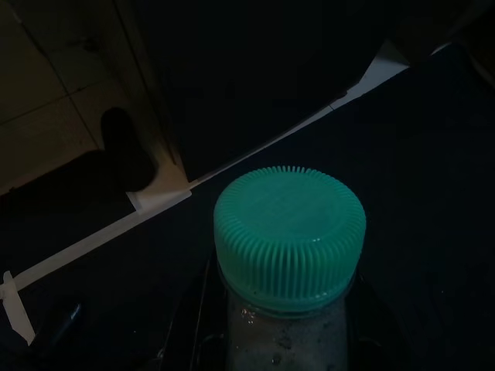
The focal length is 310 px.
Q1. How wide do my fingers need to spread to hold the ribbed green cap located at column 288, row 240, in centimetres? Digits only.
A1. 3.2

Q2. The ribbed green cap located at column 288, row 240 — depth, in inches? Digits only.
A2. 2.4

